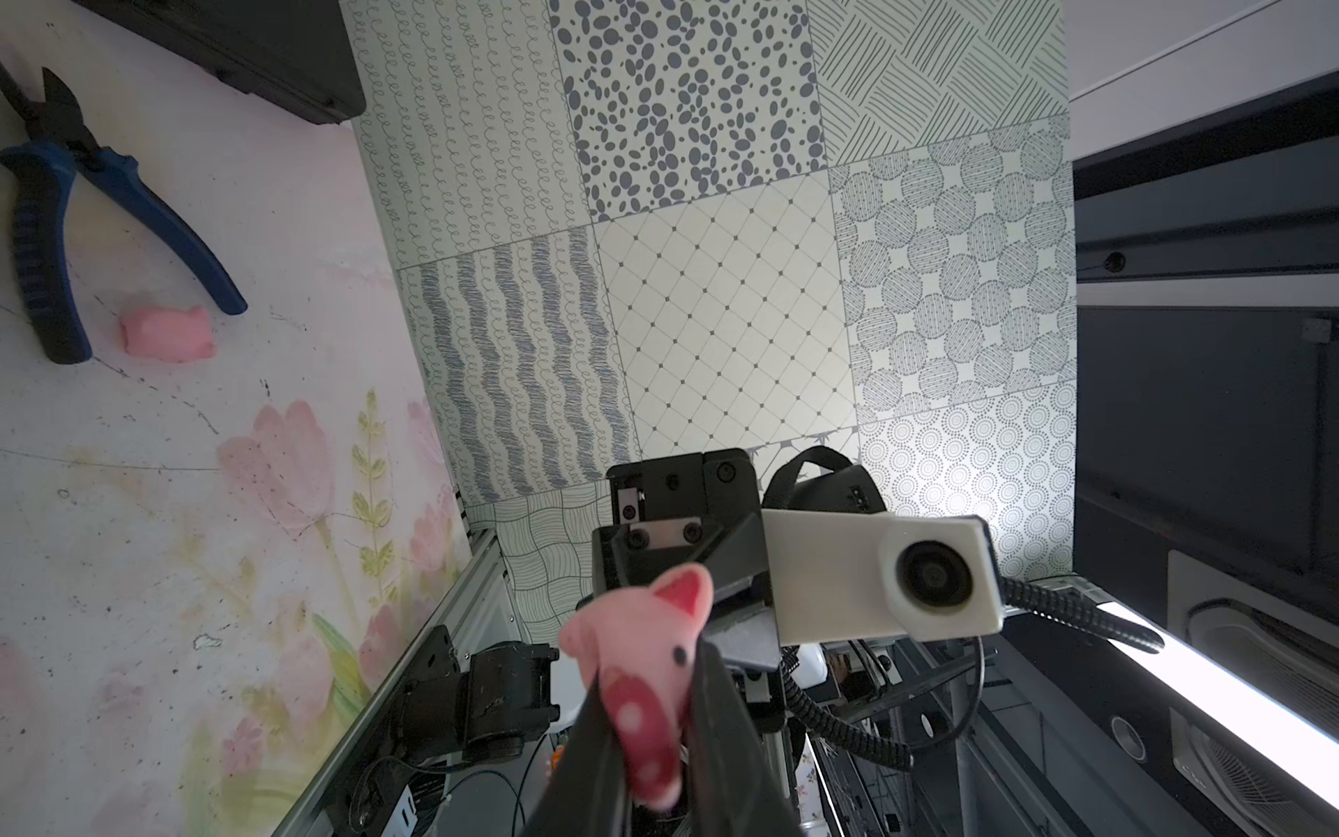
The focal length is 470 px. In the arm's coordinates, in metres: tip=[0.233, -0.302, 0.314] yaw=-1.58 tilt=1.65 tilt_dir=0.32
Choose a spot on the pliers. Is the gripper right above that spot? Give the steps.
Pliers: at (109, 189)
Going straight down, the gripper lands: left of the picture
Offset right in the picture ≈ -0.227 m (as if seen from straight overhead; perspective puts the point's pixel right of the landing spot)
Offset up in the picture ≈ 0.208 m
Picture right, in the arm's axes = (cos(yaw), sin(yaw)) = (cos(-1.58), sin(-1.58)) = (-0.009, -1.000)
Picture up, in the arm's axes = (-sin(yaw), cos(yaw)) = (1.000, -0.009)
Move = offset right · picture right + offset up · picture up = -0.227 · (-0.009, -1.000) + 0.208 · (1.000, -0.009) = (0.210, 0.225) m
Goal = tip + move = (0.233, -0.302) + (0.210, 0.225) = (0.443, -0.077) m
Length of the move = √(0.210² + 0.225²) = 0.308 m
Lined up (within 0.02 m)? 0.308 ≥ 0.02, so no
